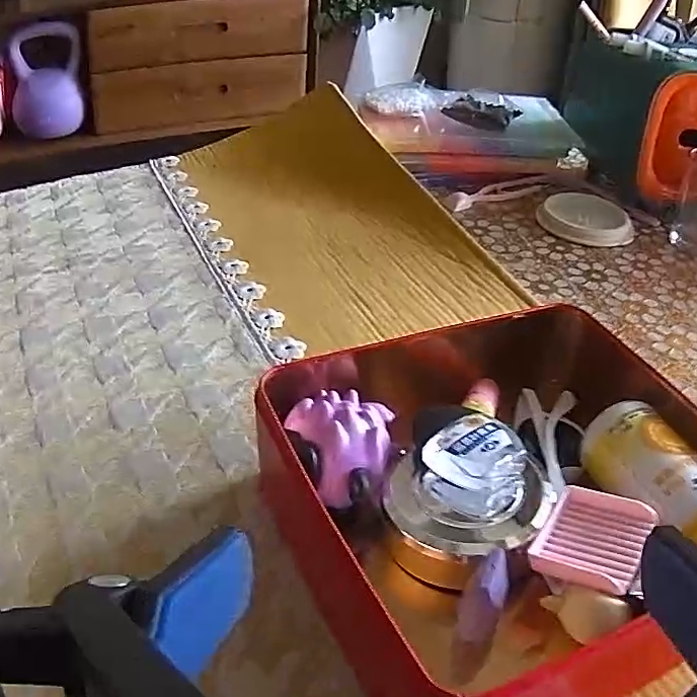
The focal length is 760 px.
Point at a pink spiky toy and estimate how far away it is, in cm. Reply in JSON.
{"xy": [338, 438], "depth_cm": 31.7}
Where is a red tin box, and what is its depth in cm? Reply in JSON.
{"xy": [354, 585], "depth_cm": 25.3}
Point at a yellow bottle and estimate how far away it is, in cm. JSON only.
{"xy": [657, 466], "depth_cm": 32.5}
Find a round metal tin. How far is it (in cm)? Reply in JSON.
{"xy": [455, 528], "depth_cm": 30.7}
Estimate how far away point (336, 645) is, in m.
0.293
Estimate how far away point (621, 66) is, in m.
0.620
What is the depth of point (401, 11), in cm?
167.9
